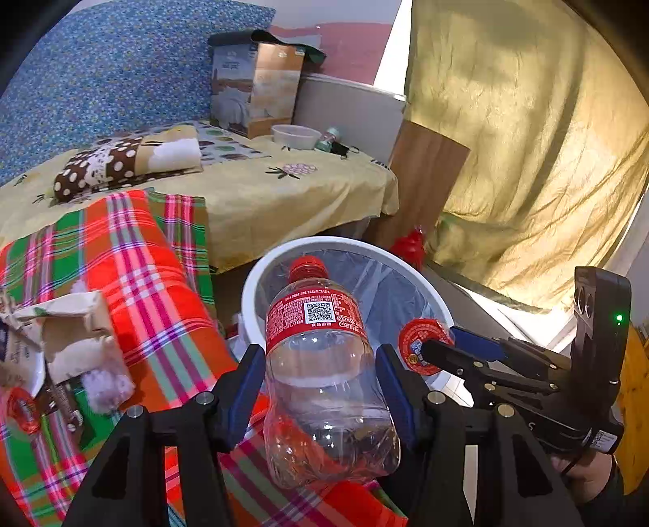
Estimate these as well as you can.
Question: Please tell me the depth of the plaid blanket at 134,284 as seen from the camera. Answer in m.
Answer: I'd estimate 0.19 m.

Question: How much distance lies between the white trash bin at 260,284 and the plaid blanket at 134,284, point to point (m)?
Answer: Just about 0.13 m.

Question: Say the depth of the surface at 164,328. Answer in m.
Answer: The depth is 0.18 m.

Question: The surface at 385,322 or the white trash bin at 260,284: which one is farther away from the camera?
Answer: Looks like the surface at 385,322.

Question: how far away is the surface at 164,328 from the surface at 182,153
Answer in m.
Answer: Somewhere around 0.60 m.

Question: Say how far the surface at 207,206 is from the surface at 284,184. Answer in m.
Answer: I get 0.24 m.

